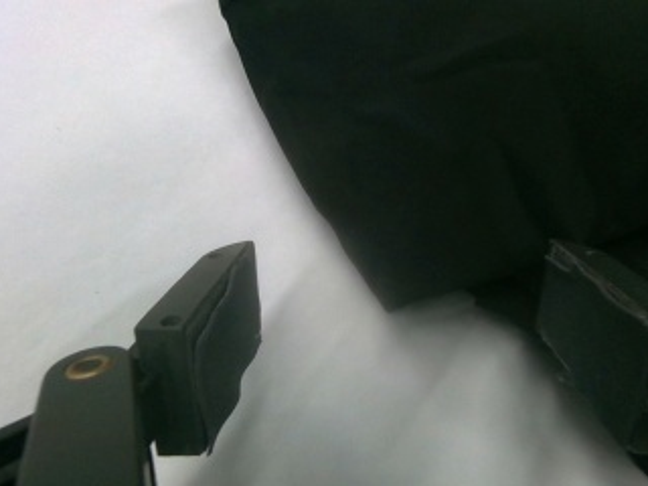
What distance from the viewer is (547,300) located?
9.1 cm

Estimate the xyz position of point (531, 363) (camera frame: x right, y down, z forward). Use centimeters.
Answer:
(6.0, 3.5, 12.1)

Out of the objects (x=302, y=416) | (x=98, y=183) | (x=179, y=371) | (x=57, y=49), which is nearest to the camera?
(x=179, y=371)

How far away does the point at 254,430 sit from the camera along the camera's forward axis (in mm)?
110

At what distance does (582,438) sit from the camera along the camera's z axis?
4.47 inches

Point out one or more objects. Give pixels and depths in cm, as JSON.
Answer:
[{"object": "cloth", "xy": [535, 130], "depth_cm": 9.6}]

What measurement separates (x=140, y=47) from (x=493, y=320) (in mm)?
162

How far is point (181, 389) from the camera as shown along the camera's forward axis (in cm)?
6.5

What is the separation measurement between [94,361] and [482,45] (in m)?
0.100

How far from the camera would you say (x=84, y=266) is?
0.129 m

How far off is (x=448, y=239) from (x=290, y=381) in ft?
0.181

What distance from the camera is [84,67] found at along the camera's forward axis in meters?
0.166

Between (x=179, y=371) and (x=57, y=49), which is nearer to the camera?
(x=179, y=371)

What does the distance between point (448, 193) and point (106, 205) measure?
102 millimetres

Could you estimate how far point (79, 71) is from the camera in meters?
0.165

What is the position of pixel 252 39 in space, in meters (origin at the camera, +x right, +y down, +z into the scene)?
(-0.023, -0.065, 0.141)

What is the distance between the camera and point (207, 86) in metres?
0.166

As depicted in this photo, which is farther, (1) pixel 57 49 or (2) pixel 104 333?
(1) pixel 57 49
